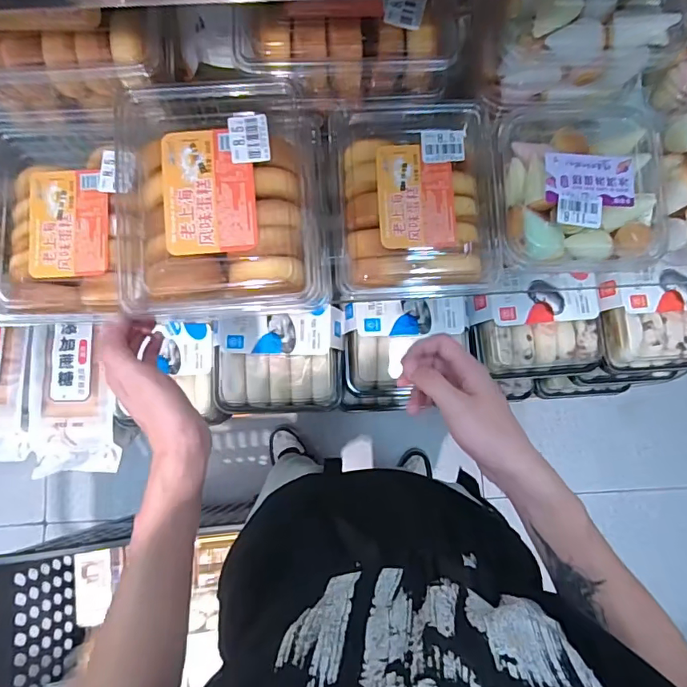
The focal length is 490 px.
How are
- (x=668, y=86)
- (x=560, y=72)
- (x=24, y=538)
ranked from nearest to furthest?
1. (x=560, y=72)
2. (x=668, y=86)
3. (x=24, y=538)

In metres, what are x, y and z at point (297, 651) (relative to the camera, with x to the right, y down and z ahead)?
(-0.027, 0.183, 0.289)

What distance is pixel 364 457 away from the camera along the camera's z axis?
52.03 inches

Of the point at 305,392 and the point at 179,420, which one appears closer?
the point at 179,420

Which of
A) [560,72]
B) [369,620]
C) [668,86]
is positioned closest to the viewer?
[369,620]

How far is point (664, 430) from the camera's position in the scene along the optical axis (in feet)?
4.401

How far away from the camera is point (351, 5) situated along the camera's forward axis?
39.3 centimetres

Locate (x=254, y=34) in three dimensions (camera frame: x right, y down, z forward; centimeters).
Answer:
(-7.3, -25.2, 39.5)

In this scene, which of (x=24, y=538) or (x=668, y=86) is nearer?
(x=668, y=86)

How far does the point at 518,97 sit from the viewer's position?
47.9 centimetres

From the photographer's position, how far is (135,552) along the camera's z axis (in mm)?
338

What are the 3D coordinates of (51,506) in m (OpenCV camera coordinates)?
(-0.775, 0.432, 1.290)

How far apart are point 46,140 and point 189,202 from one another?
20.9 centimetres

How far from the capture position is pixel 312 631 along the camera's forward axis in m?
0.304

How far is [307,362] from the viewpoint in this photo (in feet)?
1.912

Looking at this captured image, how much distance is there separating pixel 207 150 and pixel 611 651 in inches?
17.56

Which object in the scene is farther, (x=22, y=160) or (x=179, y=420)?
(x=22, y=160)

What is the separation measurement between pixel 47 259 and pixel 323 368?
303 mm

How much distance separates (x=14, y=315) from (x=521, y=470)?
0.452m

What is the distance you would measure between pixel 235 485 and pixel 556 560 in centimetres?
104.9

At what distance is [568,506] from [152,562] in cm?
29.6

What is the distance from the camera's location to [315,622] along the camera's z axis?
0.312 meters

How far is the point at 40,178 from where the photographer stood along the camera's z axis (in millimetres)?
437
